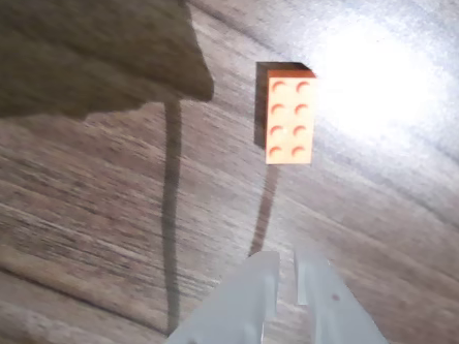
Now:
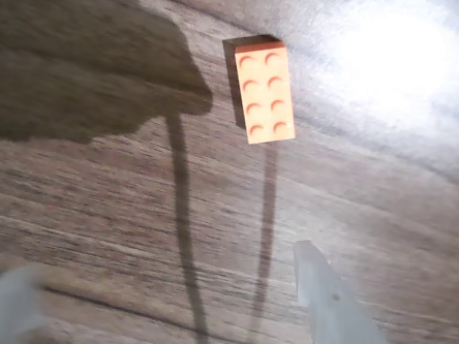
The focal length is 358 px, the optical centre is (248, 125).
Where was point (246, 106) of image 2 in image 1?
[270, 128]
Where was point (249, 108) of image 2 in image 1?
[273, 130]
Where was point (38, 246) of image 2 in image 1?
[32, 237]
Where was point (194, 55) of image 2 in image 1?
[227, 71]
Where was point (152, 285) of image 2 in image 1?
[141, 288]
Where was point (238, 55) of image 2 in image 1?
[272, 79]
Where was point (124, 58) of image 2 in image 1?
[158, 65]
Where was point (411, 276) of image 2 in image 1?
[391, 303]
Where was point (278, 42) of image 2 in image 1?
[309, 72]
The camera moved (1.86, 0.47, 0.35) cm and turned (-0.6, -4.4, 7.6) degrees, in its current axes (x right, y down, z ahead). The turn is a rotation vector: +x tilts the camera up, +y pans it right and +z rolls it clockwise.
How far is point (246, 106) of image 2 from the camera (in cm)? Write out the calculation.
Match in image 1: (270, 128)
Lens distortion: small
Corrected for the turn = (270, 128) rotated by (0.6, 4.4, -7.6) degrees = (298, 119)
Shift in x = 298 − 246 = 52 px
Pixels from centre = 298 − 248 = 50 px
Depth = (focal length × move right − pixels from centre × move ahead) / shift = (358 × 1.86 − 50 × 0.35) / 52 = (665.88 − 17.5) / 52 = 648.38 / 52 = 12.5 cm
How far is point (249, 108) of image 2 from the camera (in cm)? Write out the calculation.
Match in image 1: (273, 130)
Lens distortion: small
Corrected for the turn = (273, 130) rotated by (0.6, 4.4, -7.6) degrees = (301, 121)
Shift in x = 301 − 249 = 52 px
Pixels from centre = 301 − 248 = 53 px
Depth = (focal length × move right − pixels from centre × move ahead) / shift = (358 × 1.86 − 53 × 0.35) / 52 = (665.88 − 18.55) / 52 = 647.33 / 52 = 12.4 cm
